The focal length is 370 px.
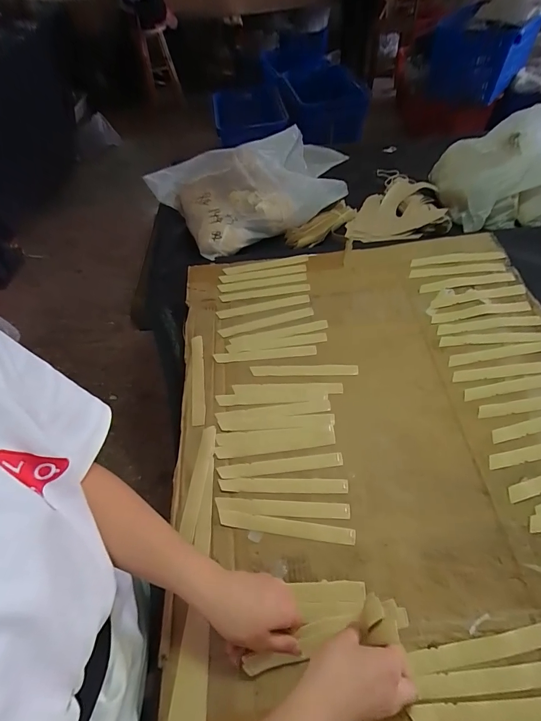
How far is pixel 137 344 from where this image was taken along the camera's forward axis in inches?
68.50

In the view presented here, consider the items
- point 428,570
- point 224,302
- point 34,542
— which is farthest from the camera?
point 224,302

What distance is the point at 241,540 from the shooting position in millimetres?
467

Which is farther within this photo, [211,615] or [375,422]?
[375,422]

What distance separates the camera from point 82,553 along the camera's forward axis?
0.974 feet

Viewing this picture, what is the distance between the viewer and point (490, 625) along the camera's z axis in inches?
15.82

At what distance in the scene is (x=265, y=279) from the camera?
727 mm

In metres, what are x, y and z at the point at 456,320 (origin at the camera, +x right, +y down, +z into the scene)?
(0.330, -0.071, 0.648)

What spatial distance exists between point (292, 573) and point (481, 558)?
0.747 ft

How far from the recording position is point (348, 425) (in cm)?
55.3

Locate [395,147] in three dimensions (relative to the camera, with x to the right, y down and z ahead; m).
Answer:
(0.378, -0.647, 1.109)

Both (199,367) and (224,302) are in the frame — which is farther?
(224,302)

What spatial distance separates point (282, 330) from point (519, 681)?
1.734ft

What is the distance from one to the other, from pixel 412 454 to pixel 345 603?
210 mm

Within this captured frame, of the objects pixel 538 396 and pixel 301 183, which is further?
pixel 301 183

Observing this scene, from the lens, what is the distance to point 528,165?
79.1 centimetres

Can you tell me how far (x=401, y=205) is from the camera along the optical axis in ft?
2.894

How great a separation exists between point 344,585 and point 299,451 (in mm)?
171

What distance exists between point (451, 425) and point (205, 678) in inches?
17.33

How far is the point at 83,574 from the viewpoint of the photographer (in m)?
0.294

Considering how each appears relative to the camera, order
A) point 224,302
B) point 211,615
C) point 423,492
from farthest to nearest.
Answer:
point 224,302 → point 423,492 → point 211,615

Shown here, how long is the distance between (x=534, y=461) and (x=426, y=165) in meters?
1.029

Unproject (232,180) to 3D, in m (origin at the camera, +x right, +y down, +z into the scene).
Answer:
(-0.084, -0.397, 0.806)
